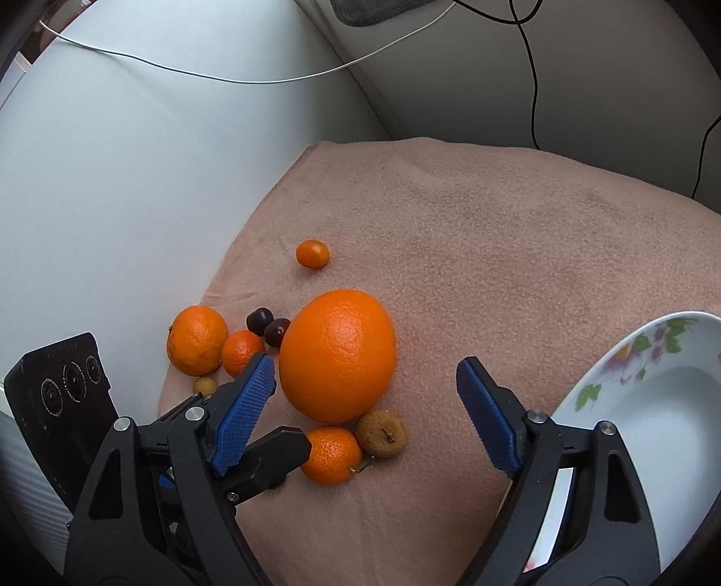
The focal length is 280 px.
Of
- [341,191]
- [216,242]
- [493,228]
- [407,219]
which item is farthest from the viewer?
[216,242]

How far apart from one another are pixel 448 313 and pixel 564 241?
0.084 metres

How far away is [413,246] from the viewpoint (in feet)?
0.608

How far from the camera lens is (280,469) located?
3.41 inches

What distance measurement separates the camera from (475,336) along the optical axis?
0.139m

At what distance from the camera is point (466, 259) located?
0.160 metres

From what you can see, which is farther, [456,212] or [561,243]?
[456,212]

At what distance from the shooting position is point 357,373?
12.1 cm

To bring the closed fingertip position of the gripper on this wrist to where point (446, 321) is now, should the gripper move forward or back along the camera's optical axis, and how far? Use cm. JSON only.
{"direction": "forward", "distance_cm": 2.3}

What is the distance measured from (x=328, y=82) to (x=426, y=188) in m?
0.275

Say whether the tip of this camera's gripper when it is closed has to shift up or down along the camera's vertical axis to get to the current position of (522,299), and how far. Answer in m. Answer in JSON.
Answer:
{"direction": "up", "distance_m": 0.029}

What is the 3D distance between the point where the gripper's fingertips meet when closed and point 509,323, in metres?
0.078

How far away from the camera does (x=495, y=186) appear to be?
0.169 m

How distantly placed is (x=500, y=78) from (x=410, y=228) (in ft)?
0.768

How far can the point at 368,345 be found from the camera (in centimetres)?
12.6

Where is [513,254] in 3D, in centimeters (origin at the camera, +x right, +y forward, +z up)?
(8.8, 14.5, 1.8)

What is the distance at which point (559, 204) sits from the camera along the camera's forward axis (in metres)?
0.139

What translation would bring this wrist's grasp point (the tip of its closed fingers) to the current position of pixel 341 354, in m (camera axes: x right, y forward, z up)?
(-0.010, -0.009, 0.005)

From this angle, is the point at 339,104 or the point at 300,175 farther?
the point at 339,104

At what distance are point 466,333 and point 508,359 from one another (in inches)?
1.13

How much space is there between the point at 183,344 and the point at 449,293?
0.226m

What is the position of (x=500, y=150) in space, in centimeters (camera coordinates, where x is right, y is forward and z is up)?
(10.9, 18.0, 10.6)

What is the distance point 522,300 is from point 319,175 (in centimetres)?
24.7

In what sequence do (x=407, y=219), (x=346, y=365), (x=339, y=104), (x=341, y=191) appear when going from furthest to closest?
(x=339, y=104)
(x=341, y=191)
(x=407, y=219)
(x=346, y=365)

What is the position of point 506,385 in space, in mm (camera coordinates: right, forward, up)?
(72, 119, -50)

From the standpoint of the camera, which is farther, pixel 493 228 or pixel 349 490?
pixel 493 228

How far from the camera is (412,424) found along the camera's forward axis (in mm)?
135
